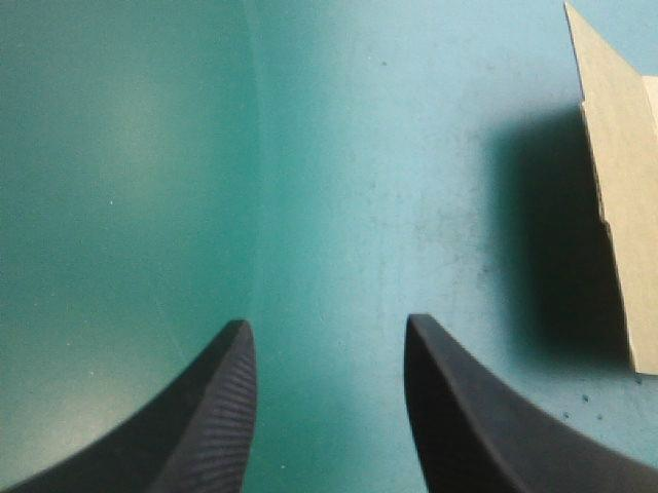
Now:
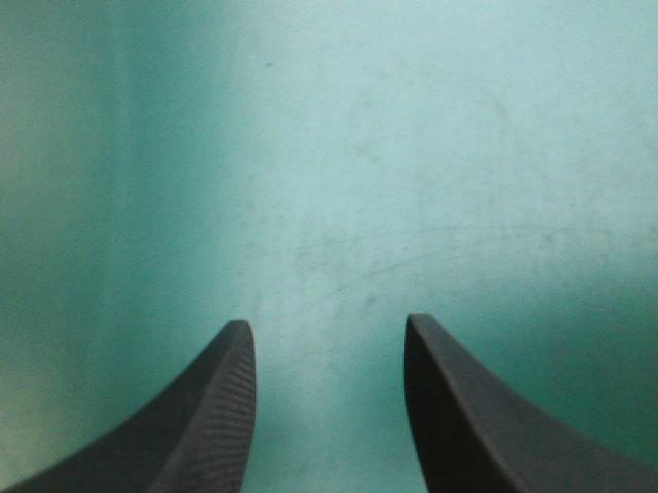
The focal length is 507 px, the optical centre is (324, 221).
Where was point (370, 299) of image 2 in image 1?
[485, 268]
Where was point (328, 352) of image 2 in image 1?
[447, 314]
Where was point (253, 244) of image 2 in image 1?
[376, 219]
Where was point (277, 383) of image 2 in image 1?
[402, 338]
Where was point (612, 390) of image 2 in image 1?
out of view
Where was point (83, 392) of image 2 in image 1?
hidden
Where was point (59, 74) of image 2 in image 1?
[215, 83]
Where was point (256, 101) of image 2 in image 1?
[375, 96]
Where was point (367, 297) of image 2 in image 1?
[482, 266]
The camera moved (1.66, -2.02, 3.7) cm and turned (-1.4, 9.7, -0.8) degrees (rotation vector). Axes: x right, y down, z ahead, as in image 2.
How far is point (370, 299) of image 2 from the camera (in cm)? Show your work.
In image 1: (485, 268)
Lens distortion: small
Corrected for the turn = (485, 268) rotated by (1.4, -9.7, 0.8) degrees = (394, 256)
Disparity in y = 256 - 299 = -43 px
Pixels from centre = 256 - 221 = 35 px
Depth = (focal length · move down - pixels from centre · move ahead) / disparity = (507 · (-2.02) - 35 · 3.7) / (-43) = (-1024.14 - 129.5) / (-43) = -1153.64 / (-43) = 26.8 cm
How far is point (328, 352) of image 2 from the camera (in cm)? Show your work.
In image 1: (447, 314)
Lens distortion: small
Corrected for the turn = (447, 314) rotated by (1.4, -9.7, 0.8) degrees = (357, 300)
Disparity in y = 300 - 352 = -52 px
Pixels from centre = 300 - 221 = 79 px
Depth = (focal length · move down - pixels from centre · move ahead) / disparity = (507 · (-2.02) - 79 · 3.7) / (-52) = (-1024.14 - 292.3) / (-52) = -1316.44 / (-52) = 25.3 cm
